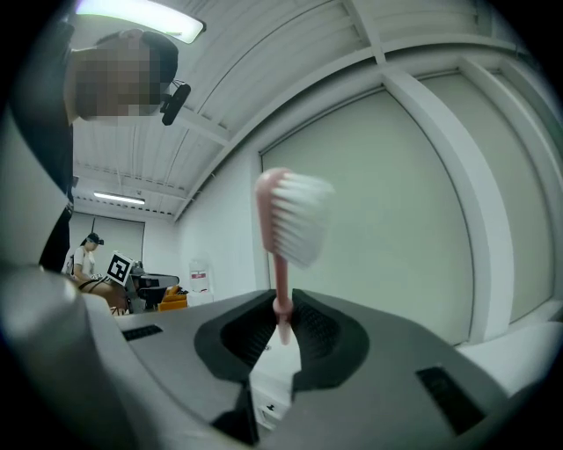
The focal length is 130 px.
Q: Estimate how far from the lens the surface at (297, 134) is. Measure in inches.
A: 49.2 inches
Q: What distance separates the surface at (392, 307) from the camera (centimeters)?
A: 57.7 centimeters
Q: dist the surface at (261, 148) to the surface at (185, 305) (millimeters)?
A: 2613 millimeters
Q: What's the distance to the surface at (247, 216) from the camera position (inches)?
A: 50.5 inches
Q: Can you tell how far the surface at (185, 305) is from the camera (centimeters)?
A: 165.9 centimeters
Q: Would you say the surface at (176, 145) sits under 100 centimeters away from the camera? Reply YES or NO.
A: NO
